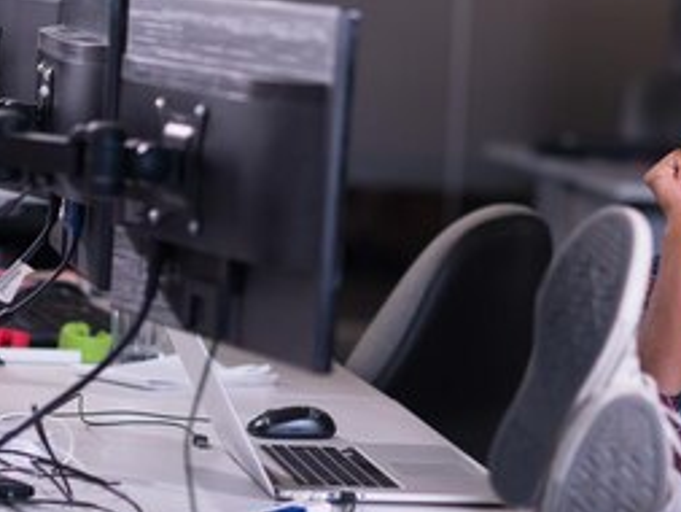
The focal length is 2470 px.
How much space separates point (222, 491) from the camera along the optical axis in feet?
8.56

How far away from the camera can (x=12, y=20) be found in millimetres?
2787

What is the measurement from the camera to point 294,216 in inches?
82.7

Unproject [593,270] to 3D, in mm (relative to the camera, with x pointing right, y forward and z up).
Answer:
(217, 2120, -13)

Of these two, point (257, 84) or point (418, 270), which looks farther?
point (418, 270)

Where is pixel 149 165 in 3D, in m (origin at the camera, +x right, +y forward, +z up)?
(-0.17, 2.20, 0.08)

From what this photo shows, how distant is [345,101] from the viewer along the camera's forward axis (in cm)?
209

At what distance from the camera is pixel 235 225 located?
2.15 meters

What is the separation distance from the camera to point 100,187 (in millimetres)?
2209

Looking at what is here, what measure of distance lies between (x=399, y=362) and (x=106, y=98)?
1.18m

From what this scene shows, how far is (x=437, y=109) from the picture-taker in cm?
858

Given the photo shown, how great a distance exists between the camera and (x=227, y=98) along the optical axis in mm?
2164

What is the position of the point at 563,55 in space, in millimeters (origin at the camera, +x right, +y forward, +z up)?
(788, 8679, 707)

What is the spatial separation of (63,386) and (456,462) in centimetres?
67

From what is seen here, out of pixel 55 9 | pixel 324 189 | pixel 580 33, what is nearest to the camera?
pixel 324 189

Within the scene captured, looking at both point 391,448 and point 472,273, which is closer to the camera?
point 391,448

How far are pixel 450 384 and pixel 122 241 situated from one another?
1.20 meters

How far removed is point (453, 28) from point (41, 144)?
252 inches

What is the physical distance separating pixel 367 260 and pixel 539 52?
95 centimetres

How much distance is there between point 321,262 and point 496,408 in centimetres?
147

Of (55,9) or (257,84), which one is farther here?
(55,9)

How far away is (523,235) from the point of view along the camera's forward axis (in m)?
3.52

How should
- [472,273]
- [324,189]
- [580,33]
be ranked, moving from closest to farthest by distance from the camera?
[324,189]
[472,273]
[580,33]
